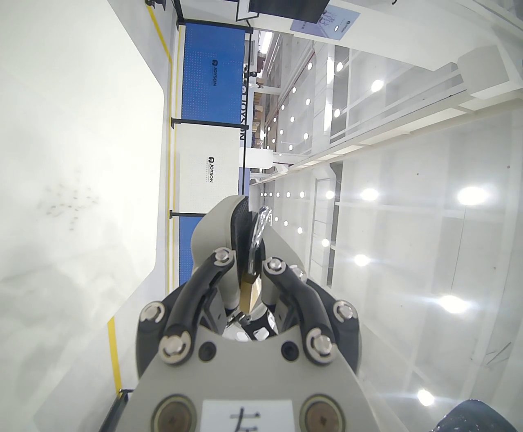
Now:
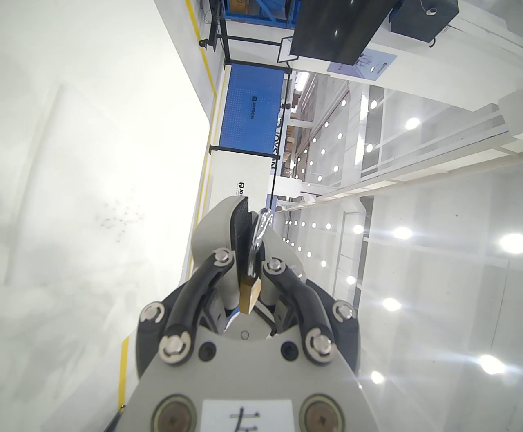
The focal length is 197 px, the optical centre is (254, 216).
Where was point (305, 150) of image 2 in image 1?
[274, 119]
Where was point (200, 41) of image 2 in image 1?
[146, 0]
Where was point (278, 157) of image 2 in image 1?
[246, 127]
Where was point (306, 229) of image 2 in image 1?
[281, 199]
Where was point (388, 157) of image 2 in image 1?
[355, 121]
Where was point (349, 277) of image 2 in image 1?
[324, 240]
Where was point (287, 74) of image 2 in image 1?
[248, 34]
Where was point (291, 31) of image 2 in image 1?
out of view
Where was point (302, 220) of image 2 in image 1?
[277, 191]
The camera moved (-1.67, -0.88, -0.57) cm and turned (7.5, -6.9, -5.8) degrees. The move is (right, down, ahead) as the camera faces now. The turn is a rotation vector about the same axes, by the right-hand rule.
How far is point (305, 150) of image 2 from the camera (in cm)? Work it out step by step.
In image 1: (274, 119)
Lens distortion: small
With the camera's turn undone = (274, 119) rotated by (-7.5, 6.9, 5.8) degrees = (305, 151)
Parallax in y = 151 - 150 = 1 px, too small to triangulate
Depth ≈ 1000.5 cm
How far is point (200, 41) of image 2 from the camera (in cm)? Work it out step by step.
In image 1: (146, 0)
Lens distortion: too large to triangulate
Depth ≈ 205.0 cm
